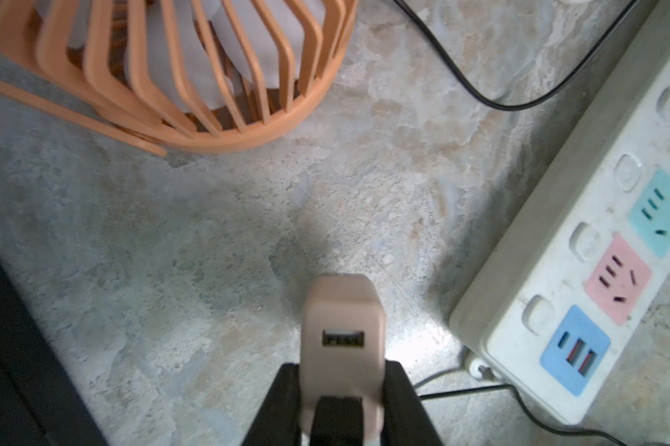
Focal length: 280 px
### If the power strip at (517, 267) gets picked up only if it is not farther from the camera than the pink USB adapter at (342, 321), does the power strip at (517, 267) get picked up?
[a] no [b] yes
a

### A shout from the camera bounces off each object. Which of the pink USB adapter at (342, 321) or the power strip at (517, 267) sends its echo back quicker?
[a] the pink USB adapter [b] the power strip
a

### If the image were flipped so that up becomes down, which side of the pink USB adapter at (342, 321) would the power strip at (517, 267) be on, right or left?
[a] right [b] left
a

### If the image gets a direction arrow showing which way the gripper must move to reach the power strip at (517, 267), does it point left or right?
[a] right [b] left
a

